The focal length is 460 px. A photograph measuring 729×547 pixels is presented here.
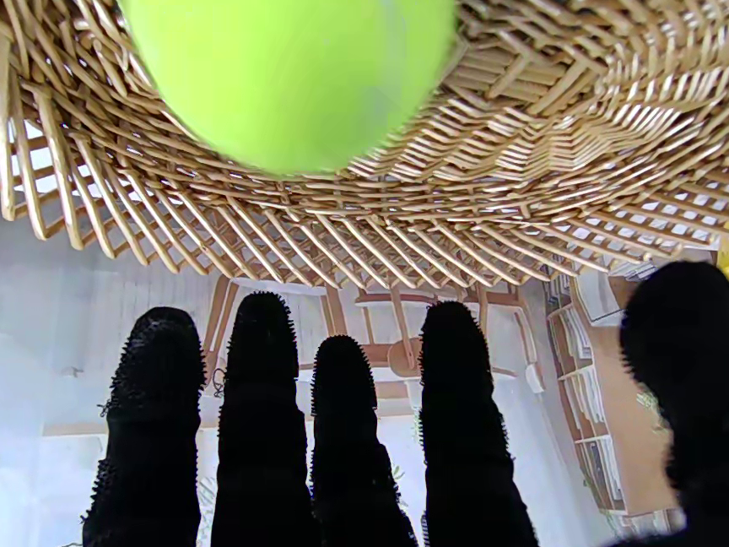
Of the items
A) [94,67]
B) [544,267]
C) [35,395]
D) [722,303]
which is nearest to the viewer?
[722,303]

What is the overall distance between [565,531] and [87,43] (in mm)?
772

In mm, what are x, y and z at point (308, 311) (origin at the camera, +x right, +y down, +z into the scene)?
(-74, 51, 607)

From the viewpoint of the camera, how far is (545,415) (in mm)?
771

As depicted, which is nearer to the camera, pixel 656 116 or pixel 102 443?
pixel 656 116

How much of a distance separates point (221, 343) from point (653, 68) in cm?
49.3

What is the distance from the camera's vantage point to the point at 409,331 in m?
0.654

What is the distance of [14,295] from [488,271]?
0.491 meters

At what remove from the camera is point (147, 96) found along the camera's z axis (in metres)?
0.180

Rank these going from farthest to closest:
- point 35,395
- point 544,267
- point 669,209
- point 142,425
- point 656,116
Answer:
point 35,395 > point 544,267 > point 669,209 > point 656,116 > point 142,425

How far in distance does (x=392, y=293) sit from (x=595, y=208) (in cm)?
42.7

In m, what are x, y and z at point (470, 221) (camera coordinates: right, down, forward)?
(0.063, -0.031, 0.276)

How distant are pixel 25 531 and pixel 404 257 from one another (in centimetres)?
43.3

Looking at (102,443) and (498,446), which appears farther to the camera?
(102,443)

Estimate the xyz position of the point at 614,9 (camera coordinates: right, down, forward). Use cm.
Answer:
(8.3, -8.8, 15.5)

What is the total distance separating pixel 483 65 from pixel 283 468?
0.534 feet

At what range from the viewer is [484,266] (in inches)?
10.92

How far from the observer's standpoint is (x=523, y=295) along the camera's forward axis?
85.1 centimetres

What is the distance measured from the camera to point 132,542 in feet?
0.262

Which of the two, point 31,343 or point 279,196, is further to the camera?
point 31,343

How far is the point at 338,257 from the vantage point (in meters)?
0.263

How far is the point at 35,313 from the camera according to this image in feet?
1.590

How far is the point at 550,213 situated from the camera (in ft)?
0.877
